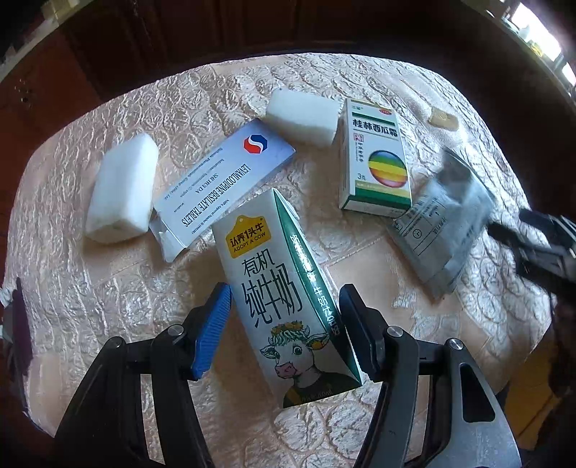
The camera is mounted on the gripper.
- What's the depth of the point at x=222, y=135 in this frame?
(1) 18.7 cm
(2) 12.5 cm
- 1
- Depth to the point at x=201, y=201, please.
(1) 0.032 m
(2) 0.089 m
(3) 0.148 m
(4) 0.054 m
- 3
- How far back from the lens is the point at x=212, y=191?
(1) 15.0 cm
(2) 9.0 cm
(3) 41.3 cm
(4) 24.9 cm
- 1
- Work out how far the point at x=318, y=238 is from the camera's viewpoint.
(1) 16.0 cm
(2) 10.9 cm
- 1
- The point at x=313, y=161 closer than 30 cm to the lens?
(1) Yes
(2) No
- 1
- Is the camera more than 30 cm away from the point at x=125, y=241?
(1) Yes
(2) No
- 2
